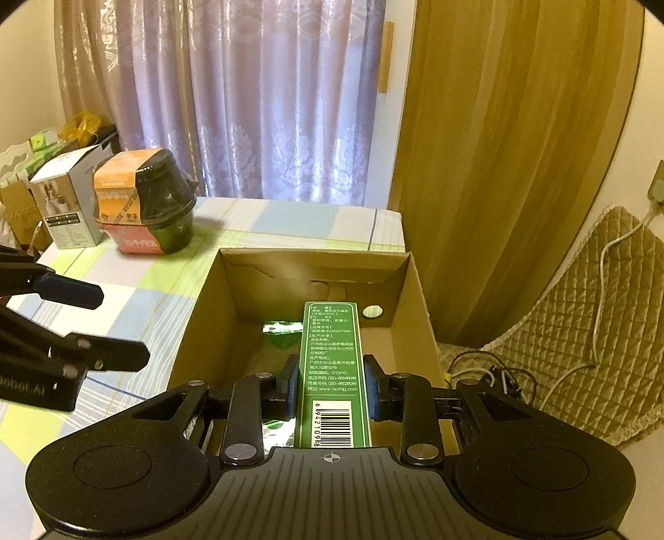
<question>What's the camera's distance to the quilted cushion at (581, 332) (m)?</question>
<answer>0.471 m</answer>
<question>Along the optical axis, what's the offset from the green-and-white carton at (332, 357) to the lilac curtain at (257, 99) (m)?</question>
<answer>1.069 m</answer>
<question>what depth is the orange sleeve at (119, 188) at
(Unit: m)</question>
<answer>0.379 m</answer>
<question>Tell me the distance between the camera and the surface at (145, 169). (Unit: m)</question>
<answer>0.374 m</answer>
<question>is the open cardboard box at (207, 307) more distant from the lens than the surface at (312, 334)
(yes/no)</question>
<answer>yes</answer>
